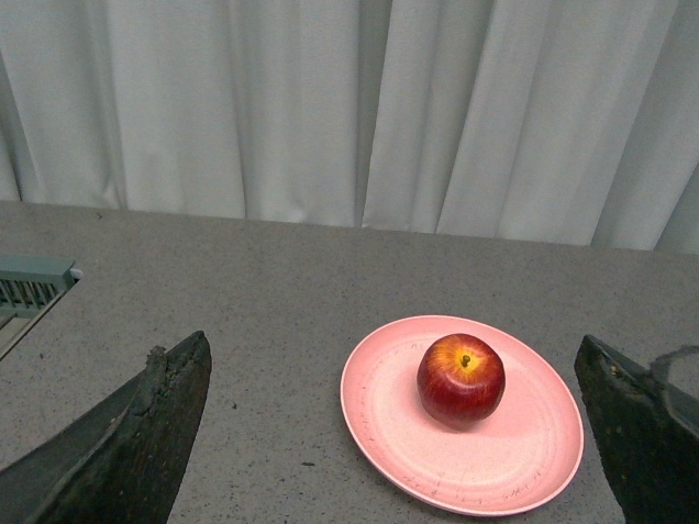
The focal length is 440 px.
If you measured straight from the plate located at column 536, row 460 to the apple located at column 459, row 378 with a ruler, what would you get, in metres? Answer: 0.103 metres.
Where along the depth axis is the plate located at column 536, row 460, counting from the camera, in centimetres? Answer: 38.3 centimetres.
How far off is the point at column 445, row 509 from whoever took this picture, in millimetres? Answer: 330 millimetres.
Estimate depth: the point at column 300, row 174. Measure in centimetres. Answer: 71.7 centimetres.
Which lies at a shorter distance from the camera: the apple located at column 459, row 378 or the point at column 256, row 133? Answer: The apple located at column 459, row 378.
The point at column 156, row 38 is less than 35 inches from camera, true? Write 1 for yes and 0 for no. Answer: 1
